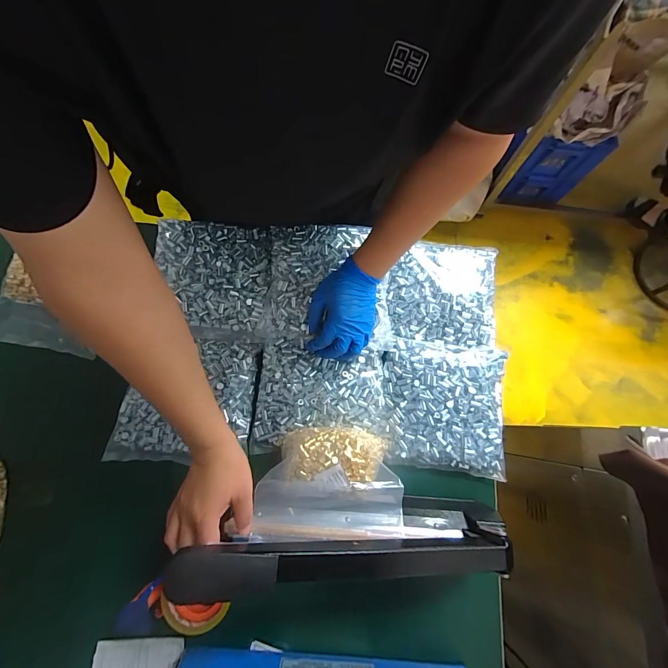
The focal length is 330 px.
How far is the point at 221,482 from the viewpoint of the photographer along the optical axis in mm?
380

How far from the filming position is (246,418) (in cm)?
53.8

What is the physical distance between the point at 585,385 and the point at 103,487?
61.78 inches

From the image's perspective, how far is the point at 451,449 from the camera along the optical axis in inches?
20.49

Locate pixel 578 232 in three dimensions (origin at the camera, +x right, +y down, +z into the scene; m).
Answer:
(1.119, -0.466, 1.490)

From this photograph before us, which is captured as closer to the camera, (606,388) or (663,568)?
(663,568)

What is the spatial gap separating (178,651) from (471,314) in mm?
684

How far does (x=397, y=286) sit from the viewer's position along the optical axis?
594 mm

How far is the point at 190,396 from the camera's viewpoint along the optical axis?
0.37 meters

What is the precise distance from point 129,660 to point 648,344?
1928mm

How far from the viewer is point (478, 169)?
0.38 m

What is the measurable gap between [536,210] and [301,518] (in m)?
1.63

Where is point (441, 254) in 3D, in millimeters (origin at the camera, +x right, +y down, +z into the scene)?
(199, -148, 604)

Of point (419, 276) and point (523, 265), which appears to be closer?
point (419, 276)

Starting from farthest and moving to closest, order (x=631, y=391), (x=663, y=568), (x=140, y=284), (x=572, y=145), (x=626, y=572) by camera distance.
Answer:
(x=631, y=391) → (x=572, y=145) → (x=626, y=572) → (x=663, y=568) → (x=140, y=284)

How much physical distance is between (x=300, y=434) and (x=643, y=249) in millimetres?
1758

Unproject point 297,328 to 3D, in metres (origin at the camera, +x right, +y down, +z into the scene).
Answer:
(-0.061, -0.010, 0.537)

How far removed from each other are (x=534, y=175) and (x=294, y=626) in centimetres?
166.7

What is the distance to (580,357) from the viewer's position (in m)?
1.32

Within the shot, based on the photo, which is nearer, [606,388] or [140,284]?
[140,284]

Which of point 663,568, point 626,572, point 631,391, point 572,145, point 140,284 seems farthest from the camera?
point 631,391

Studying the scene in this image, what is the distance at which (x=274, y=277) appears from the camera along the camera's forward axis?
544 millimetres

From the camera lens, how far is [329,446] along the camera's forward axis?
0.46 m
